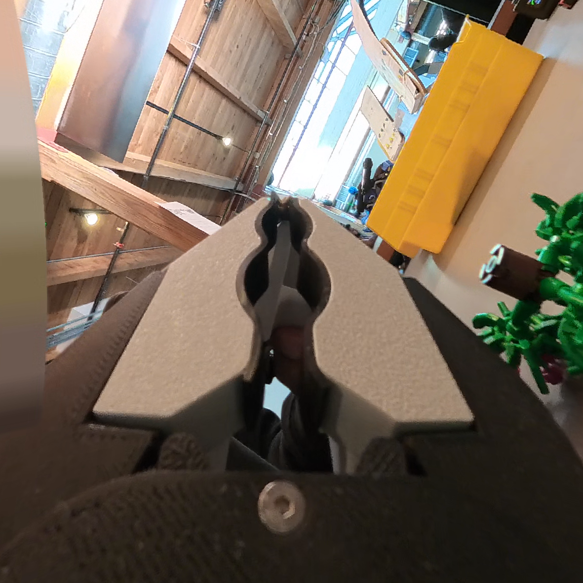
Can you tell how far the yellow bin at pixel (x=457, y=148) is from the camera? 18.9 inches
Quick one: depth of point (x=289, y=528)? 2.2 inches
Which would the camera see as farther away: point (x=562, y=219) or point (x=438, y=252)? point (x=438, y=252)
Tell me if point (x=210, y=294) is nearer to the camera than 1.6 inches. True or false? false
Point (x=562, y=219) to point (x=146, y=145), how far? 186.7 inches
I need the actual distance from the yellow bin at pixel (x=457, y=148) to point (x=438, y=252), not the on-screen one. 5.4 inches
